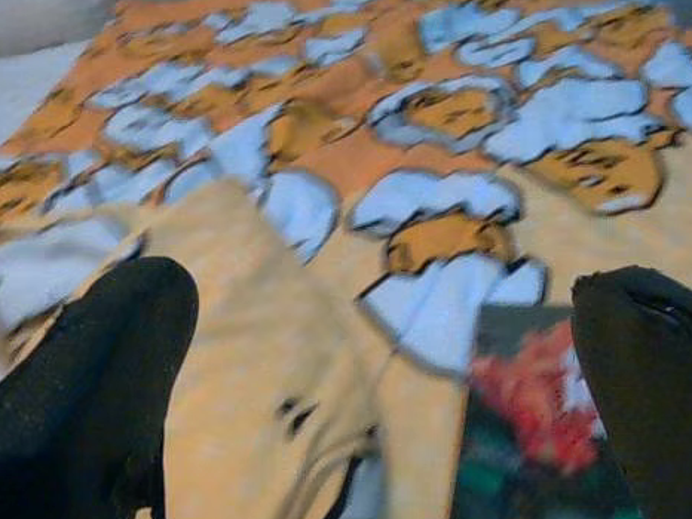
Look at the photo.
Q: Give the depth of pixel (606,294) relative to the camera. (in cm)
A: From where the picture was taken, pixel (606,294) is about 9.3 centimeters away.
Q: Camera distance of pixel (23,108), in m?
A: Pixel (23,108) appears at a camera distance of 0.879 meters.
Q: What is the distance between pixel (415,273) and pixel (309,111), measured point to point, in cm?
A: The distance from pixel (415,273) to pixel (309,111) is 30.6 centimeters.
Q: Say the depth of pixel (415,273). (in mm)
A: Pixel (415,273) appears at a camera distance of 441 millimeters.
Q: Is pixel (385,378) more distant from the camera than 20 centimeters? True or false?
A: true
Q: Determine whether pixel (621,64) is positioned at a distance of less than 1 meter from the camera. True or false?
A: true
